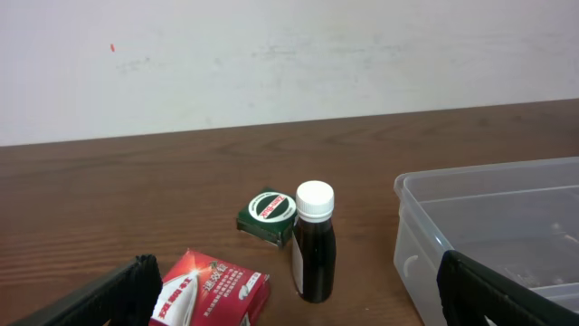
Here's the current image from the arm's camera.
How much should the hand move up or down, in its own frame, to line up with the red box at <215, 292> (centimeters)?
The TCP, moving up or down in the tool frame to center on the red box at <215, 292>, needs to go 12.9 centimeters down.
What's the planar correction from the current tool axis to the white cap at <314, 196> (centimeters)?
In the tool frame, pointing the fingers straight at the white cap at <314, 196> calls for a shift of 1.8 centimeters to the right and 4.9 centimeters down.
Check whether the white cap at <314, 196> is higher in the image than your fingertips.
Yes.
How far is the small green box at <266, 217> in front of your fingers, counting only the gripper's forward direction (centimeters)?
Roughly 20.3 centimeters ahead of the tips.
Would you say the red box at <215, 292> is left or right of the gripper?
Confirmed: left.
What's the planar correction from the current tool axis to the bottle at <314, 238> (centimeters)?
To line the gripper up with the bottle at <314, 238> in its own frame, it should move 1.9 centimeters to the right and 8.5 centimeters down.
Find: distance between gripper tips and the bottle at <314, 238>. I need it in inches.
That's about 5.6 inches.
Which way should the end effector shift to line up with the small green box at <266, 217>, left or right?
Looks like left.
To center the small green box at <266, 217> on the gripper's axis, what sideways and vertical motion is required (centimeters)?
Move the gripper 2.9 centimeters to the left and 13.0 centimeters down.
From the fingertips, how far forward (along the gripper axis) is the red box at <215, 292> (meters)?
0.099 meters more.
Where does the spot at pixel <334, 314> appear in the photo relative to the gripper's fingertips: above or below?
In the photo, the spot at pixel <334, 314> is below the gripper's fingertips.
